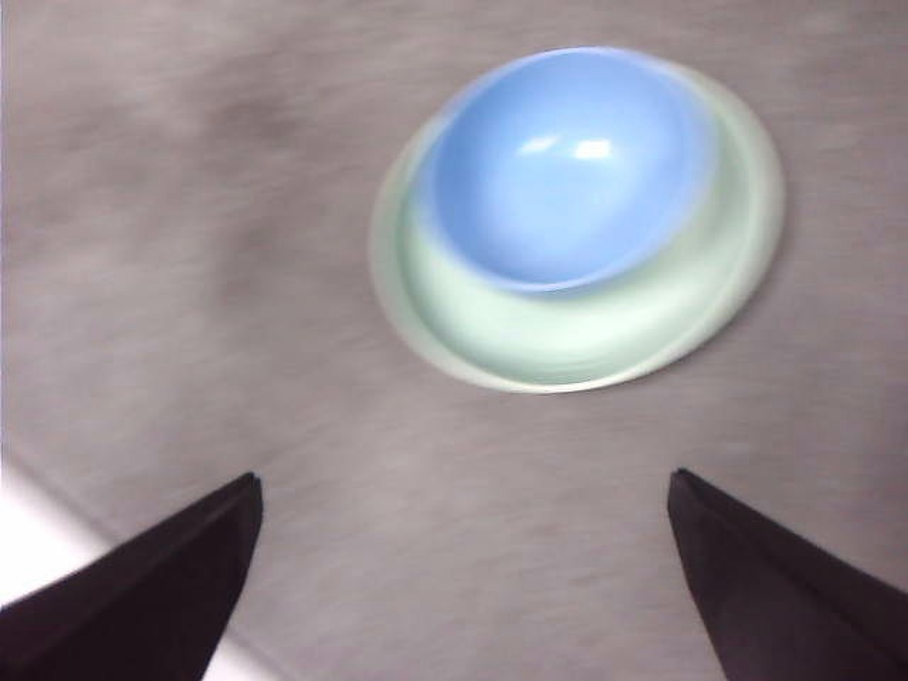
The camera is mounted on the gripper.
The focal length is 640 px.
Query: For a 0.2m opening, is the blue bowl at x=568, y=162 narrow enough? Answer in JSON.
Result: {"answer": true}
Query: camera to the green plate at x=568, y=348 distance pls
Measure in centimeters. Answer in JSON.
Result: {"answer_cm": 32.9}
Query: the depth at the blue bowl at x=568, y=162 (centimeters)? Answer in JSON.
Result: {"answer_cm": 37.2}
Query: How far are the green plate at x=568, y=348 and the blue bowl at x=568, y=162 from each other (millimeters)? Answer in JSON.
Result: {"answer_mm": 116}
